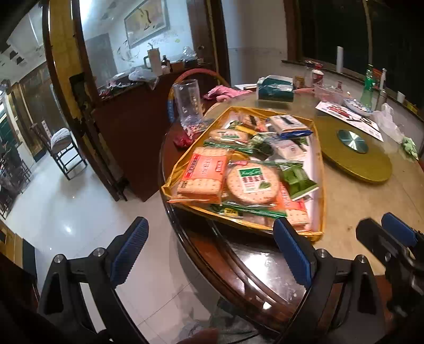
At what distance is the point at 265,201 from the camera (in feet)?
0.620

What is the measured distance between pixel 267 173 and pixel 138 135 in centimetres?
114.0

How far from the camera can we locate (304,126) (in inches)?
10.32

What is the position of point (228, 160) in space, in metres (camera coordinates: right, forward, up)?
(0.026, 0.239, 0.021)

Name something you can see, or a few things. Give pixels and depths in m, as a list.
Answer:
- gold tray [320, 181]: 0.210 m

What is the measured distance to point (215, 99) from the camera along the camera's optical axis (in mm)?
676

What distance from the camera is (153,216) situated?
1163mm

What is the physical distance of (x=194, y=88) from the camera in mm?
449

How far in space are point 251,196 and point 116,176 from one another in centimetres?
127.4

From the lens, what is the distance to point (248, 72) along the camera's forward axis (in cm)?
162.4

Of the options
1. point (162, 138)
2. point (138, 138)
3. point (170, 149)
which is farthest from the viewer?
point (162, 138)

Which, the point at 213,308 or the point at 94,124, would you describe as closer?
the point at 213,308

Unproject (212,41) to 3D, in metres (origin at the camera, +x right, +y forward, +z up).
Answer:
(0.015, 1.250, 1.360)

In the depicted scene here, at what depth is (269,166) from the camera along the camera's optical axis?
0.763 ft

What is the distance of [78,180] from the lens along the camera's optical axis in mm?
1589

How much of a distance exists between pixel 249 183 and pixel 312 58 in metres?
1.811

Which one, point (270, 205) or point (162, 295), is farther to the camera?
point (162, 295)

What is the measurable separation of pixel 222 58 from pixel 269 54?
0.531m
